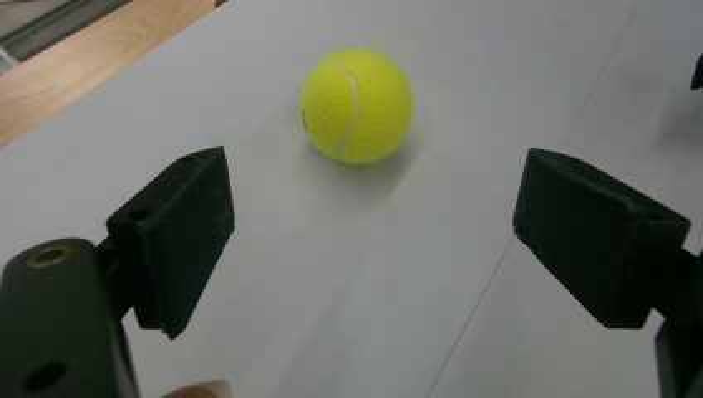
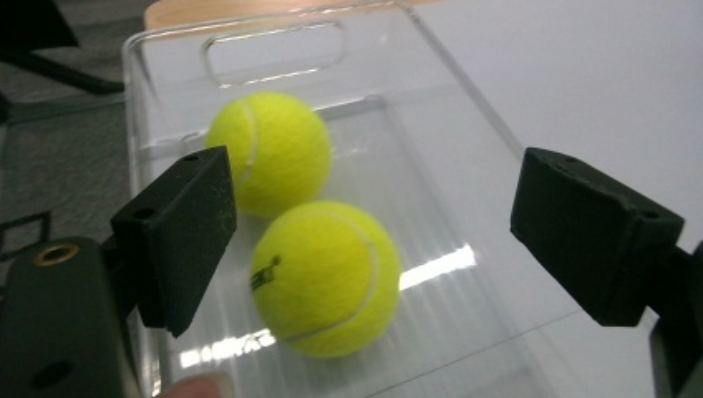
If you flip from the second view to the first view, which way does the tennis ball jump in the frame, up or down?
up
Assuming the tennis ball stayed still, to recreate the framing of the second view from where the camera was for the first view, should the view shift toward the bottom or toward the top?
toward the top
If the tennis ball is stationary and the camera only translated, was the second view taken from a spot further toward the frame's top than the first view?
yes
